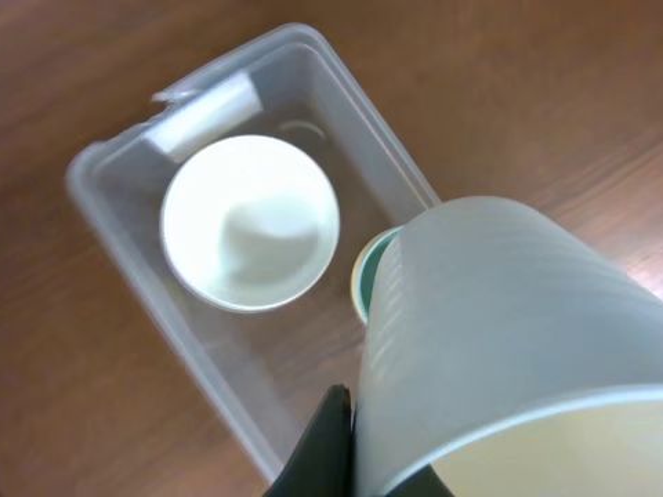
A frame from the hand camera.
The z-distance from the camera to pixel (x=109, y=104) is 15.4 in.
Looking through the camera, pixel (x=325, y=206) is about 13.4 in away.
Measured from the camera, the farther of pixel (x=620, y=243) and pixel (x=249, y=55) is pixel (x=620, y=243).
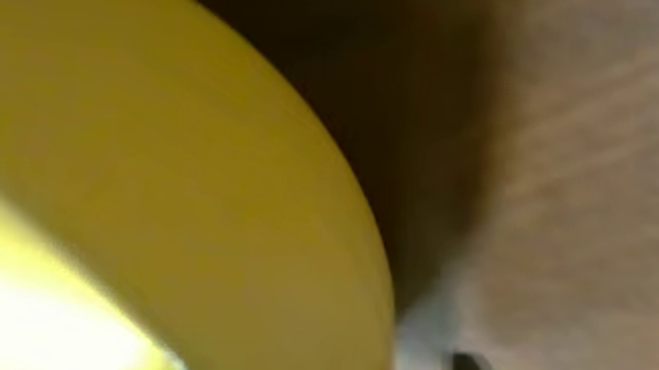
The z-distance from the camera to pixel (x=575, y=9) is 2.7 in.
Looking through the camera, pixel (x=277, y=144) is about 2.7 in away.
Measured from the camera, the farther of pixel (x=429, y=352) and pixel (x=288, y=193) is pixel (x=429, y=352).
